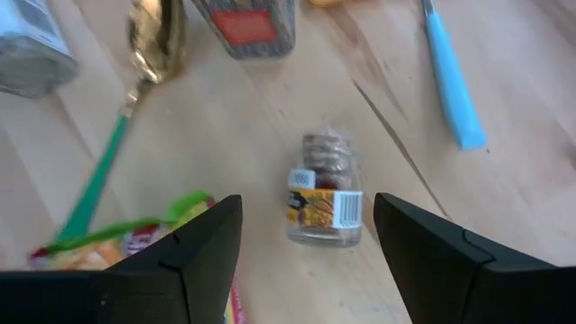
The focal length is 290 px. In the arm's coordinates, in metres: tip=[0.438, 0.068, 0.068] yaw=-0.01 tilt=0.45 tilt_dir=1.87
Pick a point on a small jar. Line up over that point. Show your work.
Small jar: at (324, 202)
Spot straight below the gripper: (319, 203)
Error right in the image ≈ 0.003 m
Error up in the image ≈ 0.001 m
Image right, in the arm's axes = (cos(yaw), sin(yaw)) = (cos(-0.01), sin(-0.01)) = (1.000, -0.010)
Image up, in the arm's axes = (-sin(yaw), cos(yaw)) = (0.010, 1.000)
Move = error right × image right + error up × image up = 0.003 × (1.000, -0.010) + 0.001 × (0.010, 1.000) = (0.003, 0.001) m
New position = tip + move = (0.438, 0.068) + (0.003, 0.001) = (0.441, 0.069) m
Length of the move = √(0.003² + 0.001²) = 0.003 m
Lined up already (within 0.02 m)? 0.003 < 0.02, so yes
